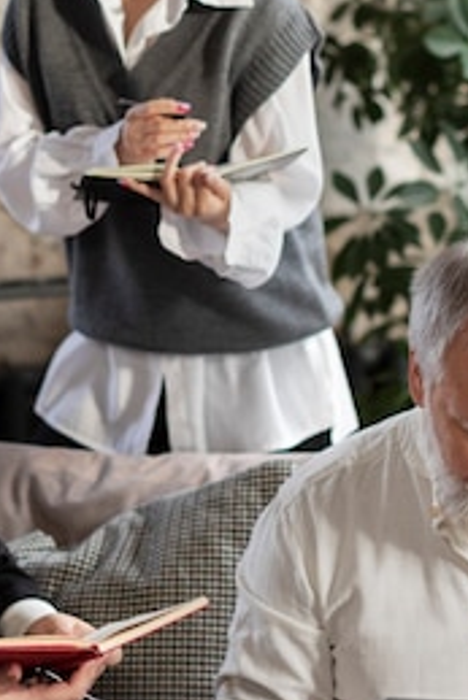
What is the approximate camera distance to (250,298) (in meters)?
3.44

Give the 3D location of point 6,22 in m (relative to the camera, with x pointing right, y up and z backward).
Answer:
(-0.32, 0.46, -3.54)

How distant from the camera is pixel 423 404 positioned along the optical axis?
2.62 m

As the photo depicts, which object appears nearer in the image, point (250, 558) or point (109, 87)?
point (250, 558)

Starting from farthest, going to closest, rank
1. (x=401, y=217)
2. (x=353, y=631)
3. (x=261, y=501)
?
(x=401, y=217) → (x=261, y=501) → (x=353, y=631)

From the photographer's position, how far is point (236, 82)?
3437mm

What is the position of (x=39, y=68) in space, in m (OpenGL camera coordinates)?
(-0.27, 0.39, -3.49)

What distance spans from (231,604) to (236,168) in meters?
0.58

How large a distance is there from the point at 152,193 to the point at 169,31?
0.26 m

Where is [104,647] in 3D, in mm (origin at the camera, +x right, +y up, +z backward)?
(-126, -288, -2470)

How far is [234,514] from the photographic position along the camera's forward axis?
10.2 ft

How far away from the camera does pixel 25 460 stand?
3.33m

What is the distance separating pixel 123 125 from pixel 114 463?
447mm

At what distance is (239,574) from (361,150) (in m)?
2.46

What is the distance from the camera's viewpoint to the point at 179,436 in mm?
3460

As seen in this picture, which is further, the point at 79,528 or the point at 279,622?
the point at 79,528

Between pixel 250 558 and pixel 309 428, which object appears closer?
pixel 250 558

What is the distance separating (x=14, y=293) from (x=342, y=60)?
2.62ft

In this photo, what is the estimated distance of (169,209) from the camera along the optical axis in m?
3.37

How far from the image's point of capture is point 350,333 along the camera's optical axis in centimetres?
512

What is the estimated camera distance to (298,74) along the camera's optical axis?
3458 mm

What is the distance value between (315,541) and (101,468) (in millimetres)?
700

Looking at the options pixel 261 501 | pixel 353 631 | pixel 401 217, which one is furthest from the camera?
pixel 401 217
